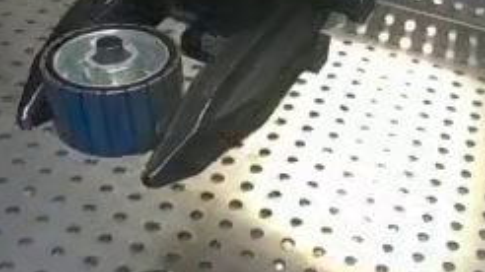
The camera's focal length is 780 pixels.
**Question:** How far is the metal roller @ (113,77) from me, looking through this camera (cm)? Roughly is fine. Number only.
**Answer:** 21

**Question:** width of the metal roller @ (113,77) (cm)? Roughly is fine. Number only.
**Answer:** 4

